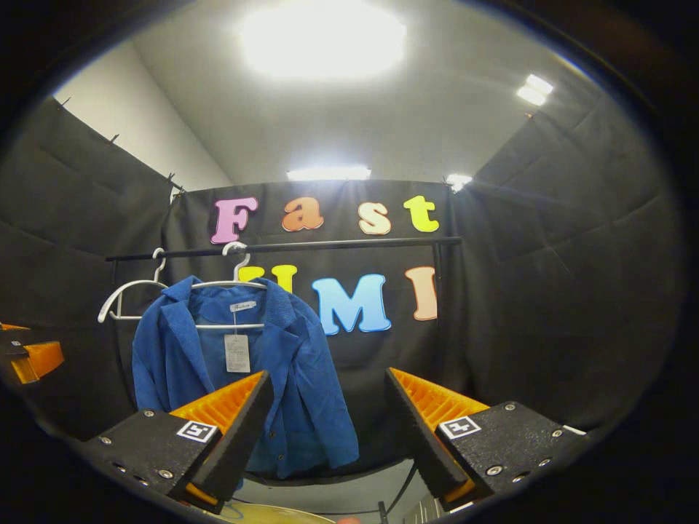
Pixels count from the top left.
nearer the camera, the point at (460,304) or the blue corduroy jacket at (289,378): The blue corduroy jacket at (289,378).
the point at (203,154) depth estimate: 218.7 cm.
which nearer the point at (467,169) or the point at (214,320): The point at (214,320).
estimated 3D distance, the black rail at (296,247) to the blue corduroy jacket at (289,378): 30.7 cm.
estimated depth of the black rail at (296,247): 43.7 cm.
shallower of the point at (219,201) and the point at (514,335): The point at (514,335).
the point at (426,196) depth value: 130.8 cm.
